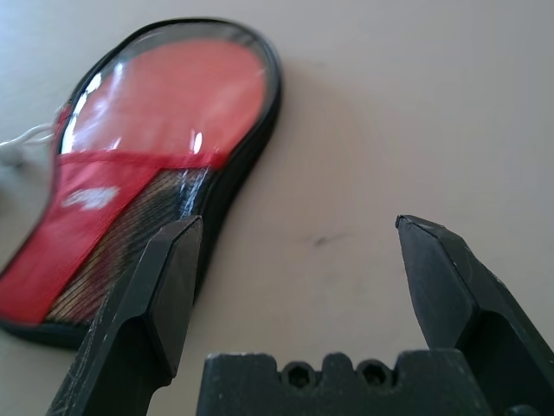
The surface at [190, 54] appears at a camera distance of 32 centimeters.
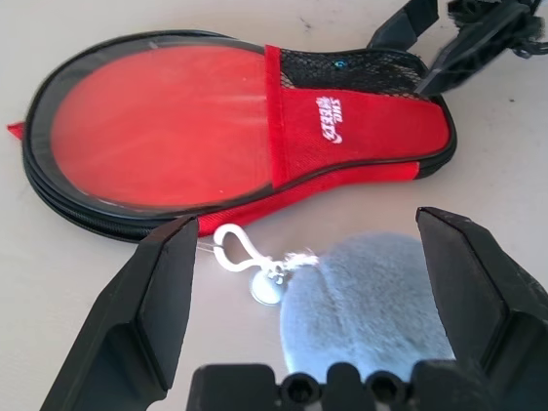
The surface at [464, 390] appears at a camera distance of 6 centimeters.
